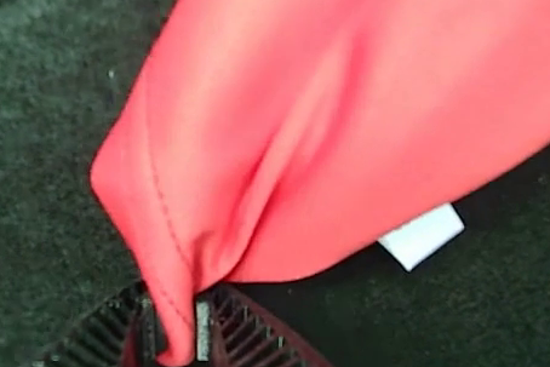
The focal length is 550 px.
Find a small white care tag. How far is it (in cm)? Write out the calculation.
Position in the image: (419, 238)
Opposite edges: (394, 255), (455, 212)
Size in the image = √((455 - 394)² + (255 - 212)²) = 75 px
Actual size ≈ 1.8 cm
Depth = focal length · actual size / size in the image = 550 · 1.8 / 75 = 13.2 cm
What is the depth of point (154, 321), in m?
0.124
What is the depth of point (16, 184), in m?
0.132
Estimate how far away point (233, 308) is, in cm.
12.0
